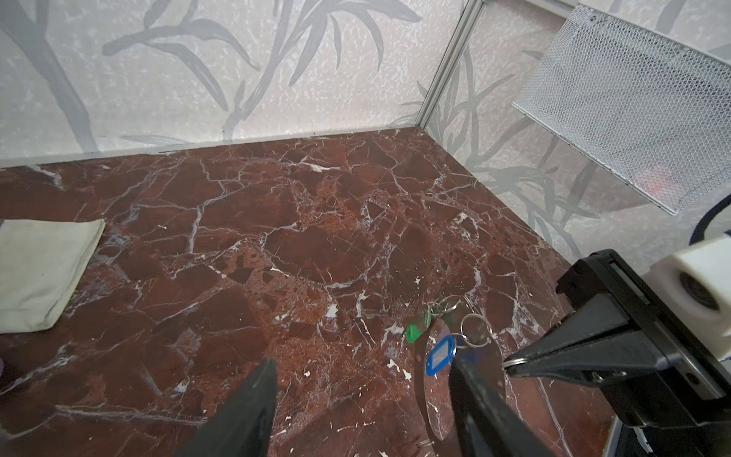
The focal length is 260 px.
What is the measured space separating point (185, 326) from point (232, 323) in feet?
0.156

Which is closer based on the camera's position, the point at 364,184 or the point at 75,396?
the point at 75,396

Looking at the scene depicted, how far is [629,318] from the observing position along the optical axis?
164mm

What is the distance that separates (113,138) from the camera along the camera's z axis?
0.424 m

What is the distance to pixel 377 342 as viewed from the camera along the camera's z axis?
34.5 cm

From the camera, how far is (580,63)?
1.763 feet

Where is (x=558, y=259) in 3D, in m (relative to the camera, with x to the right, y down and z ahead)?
(0.455, 0.071, 0.601)

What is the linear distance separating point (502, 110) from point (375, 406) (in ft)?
2.388

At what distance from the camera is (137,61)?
381 millimetres

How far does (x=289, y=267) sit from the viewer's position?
0.375 m

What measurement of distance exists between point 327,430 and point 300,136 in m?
0.528

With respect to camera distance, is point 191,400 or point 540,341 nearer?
point 540,341

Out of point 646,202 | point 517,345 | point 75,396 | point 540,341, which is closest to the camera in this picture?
point 540,341

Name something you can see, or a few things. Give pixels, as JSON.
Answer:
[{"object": "green tag", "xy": [414, 331]}, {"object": "blue tag", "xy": [440, 356]}]

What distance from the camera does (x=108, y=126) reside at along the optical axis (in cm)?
41.0

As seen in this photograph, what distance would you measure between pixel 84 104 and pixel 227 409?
530 mm

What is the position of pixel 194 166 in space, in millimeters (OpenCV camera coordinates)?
(-291, -97, 439)

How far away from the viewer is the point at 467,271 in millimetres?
484
